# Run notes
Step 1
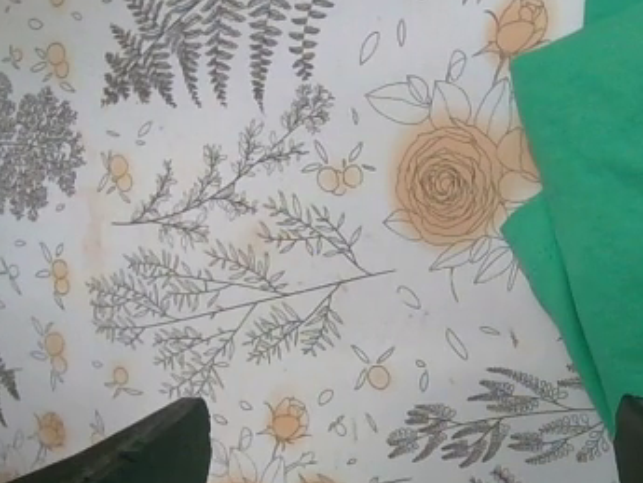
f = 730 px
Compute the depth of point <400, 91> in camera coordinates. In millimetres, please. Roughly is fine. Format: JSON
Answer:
{"estimate_mm": 266}
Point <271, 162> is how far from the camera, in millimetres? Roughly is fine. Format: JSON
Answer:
{"estimate_mm": 296}
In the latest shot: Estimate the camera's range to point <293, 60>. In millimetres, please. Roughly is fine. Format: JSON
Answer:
{"estimate_mm": 288}
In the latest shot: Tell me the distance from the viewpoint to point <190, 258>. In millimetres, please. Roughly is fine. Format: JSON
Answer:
{"estimate_mm": 319}
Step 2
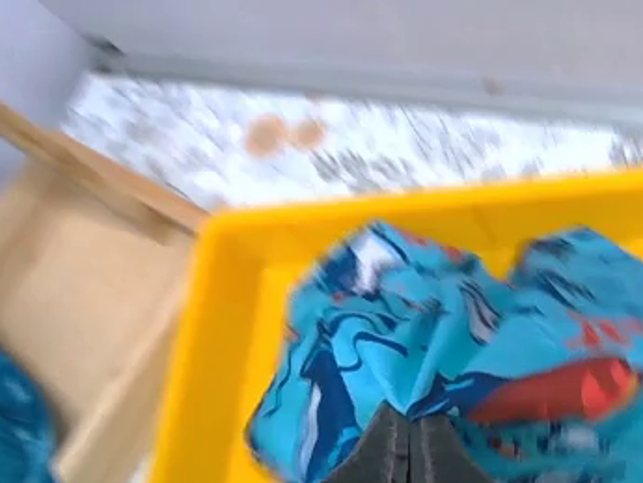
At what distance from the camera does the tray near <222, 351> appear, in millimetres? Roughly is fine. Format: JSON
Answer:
{"estimate_mm": 484}
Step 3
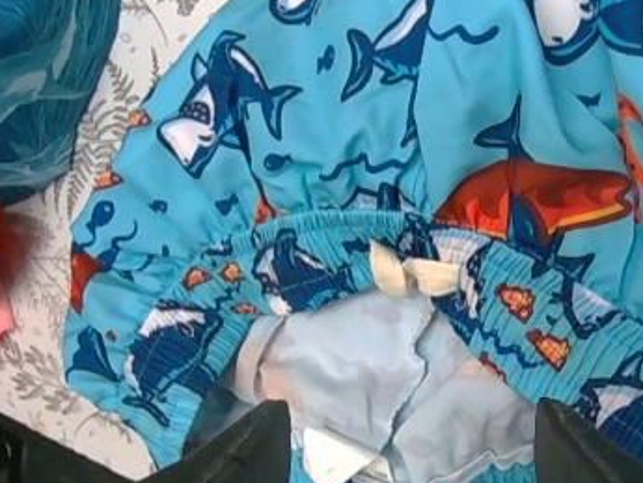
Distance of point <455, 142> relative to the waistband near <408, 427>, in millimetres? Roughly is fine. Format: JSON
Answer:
{"estimate_mm": 100}
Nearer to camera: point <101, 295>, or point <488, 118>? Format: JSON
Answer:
{"estimate": "point <488, 118>"}
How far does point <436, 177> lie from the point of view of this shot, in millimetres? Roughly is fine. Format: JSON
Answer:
{"estimate_mm": 238}
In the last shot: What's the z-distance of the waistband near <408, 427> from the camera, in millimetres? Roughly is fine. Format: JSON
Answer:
{"estimate_mm": 253}
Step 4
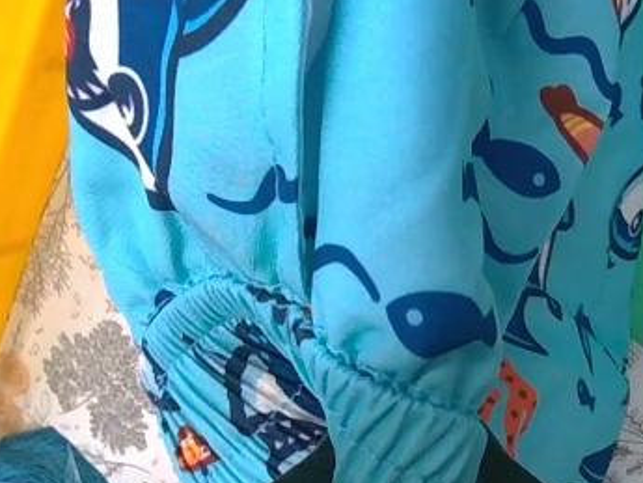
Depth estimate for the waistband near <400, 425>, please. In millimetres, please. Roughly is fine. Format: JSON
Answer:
{"estimate_mm": 88}
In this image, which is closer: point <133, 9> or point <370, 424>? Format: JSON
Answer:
{"estimate": "point <370, 424>"}
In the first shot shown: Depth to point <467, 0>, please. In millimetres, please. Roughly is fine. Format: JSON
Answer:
{"estimate_mm": 252}
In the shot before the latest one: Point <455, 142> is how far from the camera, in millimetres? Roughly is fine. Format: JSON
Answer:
{"estimate_mm": 233}
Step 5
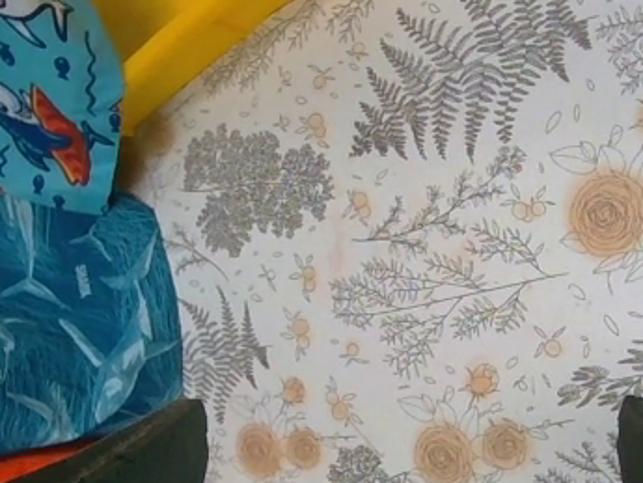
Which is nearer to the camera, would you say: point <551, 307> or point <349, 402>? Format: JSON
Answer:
{"estimate": "point <551, 307>"}
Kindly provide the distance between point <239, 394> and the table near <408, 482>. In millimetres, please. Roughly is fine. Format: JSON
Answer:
{"estimate_mm": 144}
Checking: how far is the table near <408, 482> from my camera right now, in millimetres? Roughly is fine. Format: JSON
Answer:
{"estimate_mm": 439}
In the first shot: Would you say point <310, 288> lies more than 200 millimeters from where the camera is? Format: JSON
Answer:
{"estimate": true}
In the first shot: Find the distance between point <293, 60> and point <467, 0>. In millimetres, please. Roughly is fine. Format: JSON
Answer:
{"estimate_mm": 71}
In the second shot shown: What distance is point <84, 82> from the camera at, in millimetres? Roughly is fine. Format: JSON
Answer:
{"estimate_mm": 746}
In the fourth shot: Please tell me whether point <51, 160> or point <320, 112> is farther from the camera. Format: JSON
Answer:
{"estimate": "point <51, 160>"}
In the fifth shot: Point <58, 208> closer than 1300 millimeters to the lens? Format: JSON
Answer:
{"estimate": true}
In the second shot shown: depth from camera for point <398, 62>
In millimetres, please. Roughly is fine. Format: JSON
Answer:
{"estimate_mm": 564}
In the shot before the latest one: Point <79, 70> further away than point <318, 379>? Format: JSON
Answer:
{"estimate": true}
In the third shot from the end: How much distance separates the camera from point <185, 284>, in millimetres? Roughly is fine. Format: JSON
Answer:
{"estimate_mm": 333}
